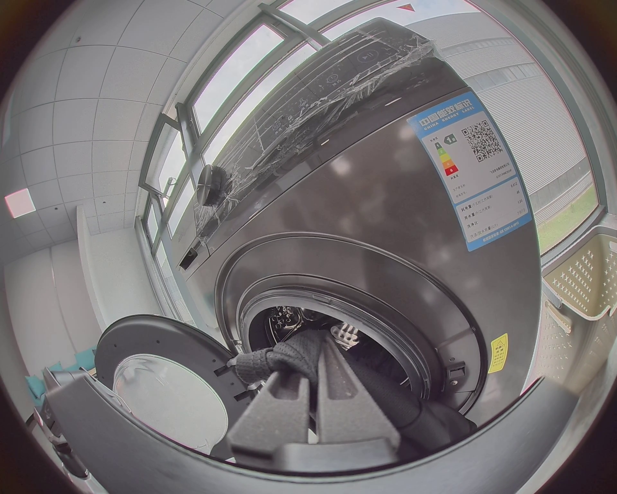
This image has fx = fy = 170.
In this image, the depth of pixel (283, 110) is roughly 13.7 centimeters.
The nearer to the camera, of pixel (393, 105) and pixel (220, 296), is pixel (393, 105).
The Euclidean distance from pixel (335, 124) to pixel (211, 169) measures 17.2 centimeters.
